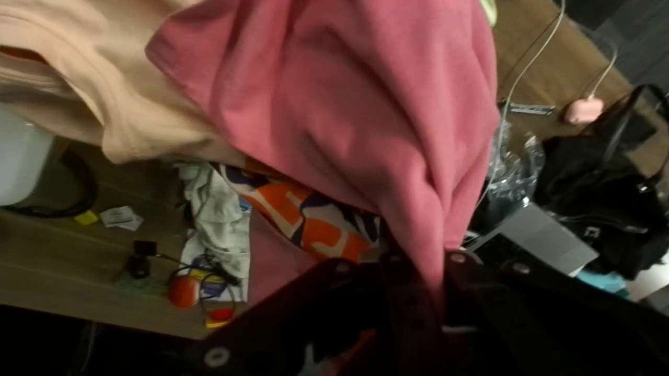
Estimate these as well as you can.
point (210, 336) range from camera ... 3.6 inches
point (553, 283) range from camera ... 4.4 inches
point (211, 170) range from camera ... 27.6 inches
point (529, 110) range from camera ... 31.1 inches
